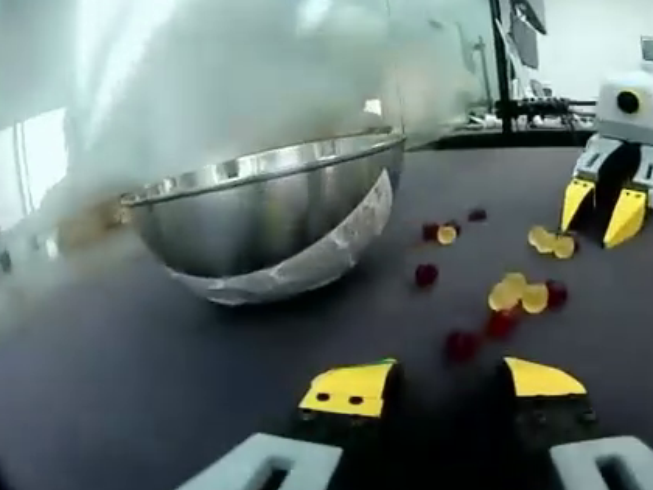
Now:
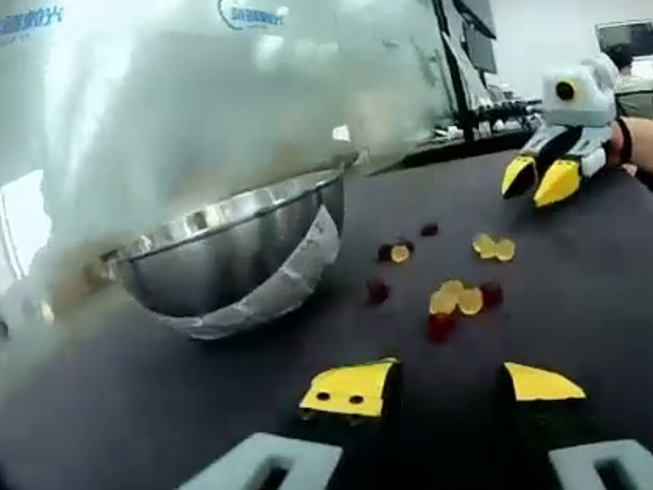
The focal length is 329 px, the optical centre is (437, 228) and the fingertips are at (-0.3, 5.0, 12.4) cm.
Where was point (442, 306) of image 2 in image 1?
[504, 300]
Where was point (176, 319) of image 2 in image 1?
[193, 277]
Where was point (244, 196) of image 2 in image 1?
[284, 151]
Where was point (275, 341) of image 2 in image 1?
[305, 316]
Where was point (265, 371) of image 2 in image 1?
[291, 351]
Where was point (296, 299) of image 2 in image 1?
[335, 271]
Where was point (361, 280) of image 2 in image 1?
[403, 259]
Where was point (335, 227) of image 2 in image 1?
[391, 196]
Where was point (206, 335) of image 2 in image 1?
[224, 299]
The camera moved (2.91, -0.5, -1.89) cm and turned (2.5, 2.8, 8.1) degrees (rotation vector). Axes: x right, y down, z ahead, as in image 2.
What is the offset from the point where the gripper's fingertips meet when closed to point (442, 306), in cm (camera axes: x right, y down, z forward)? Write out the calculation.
Match in image 1: (504, 300)
Lens distortion: small
Corrected for the turn = (504, 300) rotated by (-2.5, -2.8, -8.1) degrees = (498, 305)
Disparity in x = 498 - 442 = 56 px
Pixels from centre = 498 - 437 = 61 px
Depth = (focal length · move right - pixels from centre · move ahead) / disparity = (329 · 2.91 - 61 · (-1.89)) / 56 = (957.39 - (-115.29)) / 56 = 1072.68 / 56 = 19.2 cm
Right of the camera = (x - centre x) · depth / focal length = (442 - 437) · 19.2 / 329 = 0.3 cm
Down from the camera = (y - centre y) · depth / focal length = (306 - 228) · 19.2 / 329 = 4.6 cm
Offset = (right, down, depth) - fingertips = (0.3, 4.6, 19.2) - (-0.3, 5.0, 12.4) = (0.6, -0.4, 6.8) cm
Is that point where the fingertips would close? no
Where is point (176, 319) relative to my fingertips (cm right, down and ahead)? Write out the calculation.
Match in image 1: (193, 277)
Lens distortion: too large to triangulate
Depth ≈ 14.7 cm
Right of the camera ≈ -15.9 cm
Down from the camera ≈ 5.6 cm
Offset = (right, down, depth) - fingertips = (-15.9, 5.6, 14.7) - (-0.3, 5.0, 12.4) = (-15.6, 0.6, 2.3) cm
Is that point where the fingertips would close? no
